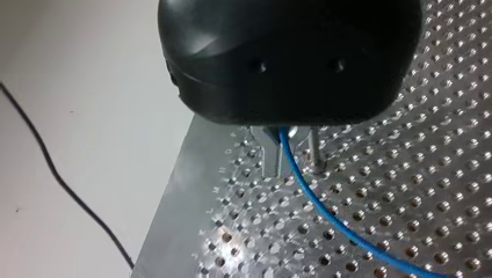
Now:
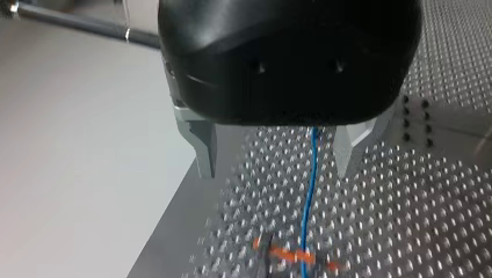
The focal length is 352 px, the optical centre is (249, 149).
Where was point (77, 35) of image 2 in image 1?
out of view
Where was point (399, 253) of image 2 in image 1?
[462, 59]
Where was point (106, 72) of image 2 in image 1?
out of view
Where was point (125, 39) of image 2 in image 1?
out of view
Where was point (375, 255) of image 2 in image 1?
[434, 66]
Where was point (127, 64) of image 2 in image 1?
out of view
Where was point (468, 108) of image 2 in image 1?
out of view
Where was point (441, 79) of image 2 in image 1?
out of view
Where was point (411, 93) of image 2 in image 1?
out of view
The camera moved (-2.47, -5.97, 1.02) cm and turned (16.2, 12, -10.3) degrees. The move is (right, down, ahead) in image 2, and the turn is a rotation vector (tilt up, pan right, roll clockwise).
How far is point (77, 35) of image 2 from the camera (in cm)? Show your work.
In image 1: out of view, so can't triangulate
Depth by eye ~ 182.8 cm
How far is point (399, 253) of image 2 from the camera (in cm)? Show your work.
In image 1: (462, 59)
Lens distortion: small
Without the rotation = (462, 59) rotated by (-16.2, -12, 10.3) degrees = (371, 193)
Parallax in y = 193 - 253 = -60 px
Pixels from centre = 193 - 149 = 44 px
Depth = (focal length * move down - pixels from centre * move ahead) / parallax = (352 * (-5.97) - 44 * 1.02) / (-60) = (-2101.44 - 44.88) / (-60) = -2146.32 / (-60) = 35.8 cm
